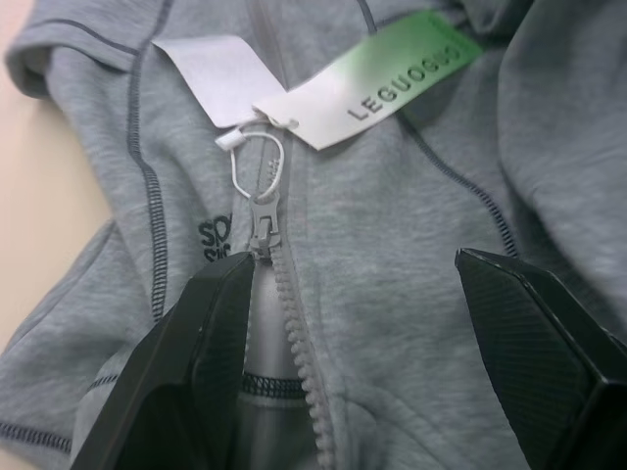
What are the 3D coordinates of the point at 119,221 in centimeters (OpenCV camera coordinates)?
(-5.9, -0.5, 11.6)

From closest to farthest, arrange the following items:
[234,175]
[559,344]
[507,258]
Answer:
[559,344]
[507,258]
[234,175]

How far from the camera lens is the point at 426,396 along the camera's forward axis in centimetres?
9.8

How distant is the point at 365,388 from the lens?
0.315 ft

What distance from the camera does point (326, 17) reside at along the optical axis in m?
0.172

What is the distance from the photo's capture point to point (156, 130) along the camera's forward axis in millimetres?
145

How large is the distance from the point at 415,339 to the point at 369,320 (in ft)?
0.044

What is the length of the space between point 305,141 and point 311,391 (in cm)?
8.3

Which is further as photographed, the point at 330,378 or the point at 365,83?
the point at 365,83

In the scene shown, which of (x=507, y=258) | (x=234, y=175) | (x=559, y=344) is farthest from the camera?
(x=234, y=175)

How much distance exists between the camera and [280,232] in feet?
0.374

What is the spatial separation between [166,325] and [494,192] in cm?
10.9

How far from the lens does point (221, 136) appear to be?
133mm

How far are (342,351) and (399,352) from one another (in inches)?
0.62

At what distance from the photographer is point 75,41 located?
0.162 metres

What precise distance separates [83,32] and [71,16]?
1.5cm

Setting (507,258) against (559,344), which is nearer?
(559,344)

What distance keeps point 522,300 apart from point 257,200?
7.8 centimetres

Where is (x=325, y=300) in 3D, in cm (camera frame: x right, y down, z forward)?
(0.3, 1.7, 10.5)

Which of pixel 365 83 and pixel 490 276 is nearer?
pixel 490 276

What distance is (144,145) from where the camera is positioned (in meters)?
0.141

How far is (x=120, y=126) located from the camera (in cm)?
14.6

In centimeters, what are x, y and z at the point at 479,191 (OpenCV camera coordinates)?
(5.6, -1.5, 12.9)
